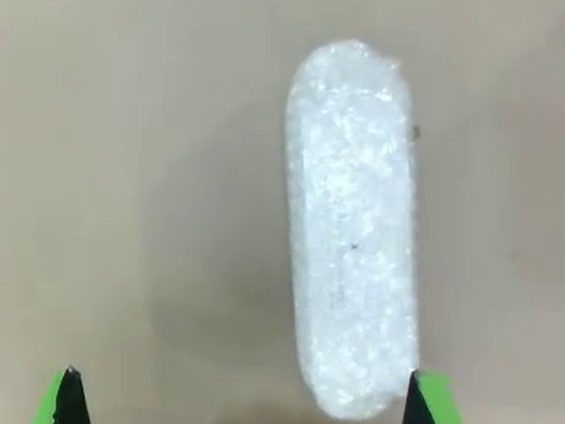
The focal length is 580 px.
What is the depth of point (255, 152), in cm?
31.8
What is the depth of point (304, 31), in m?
0.311
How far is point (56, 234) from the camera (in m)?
0.329
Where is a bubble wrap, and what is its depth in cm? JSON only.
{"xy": [348, 116], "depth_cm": 23.6}
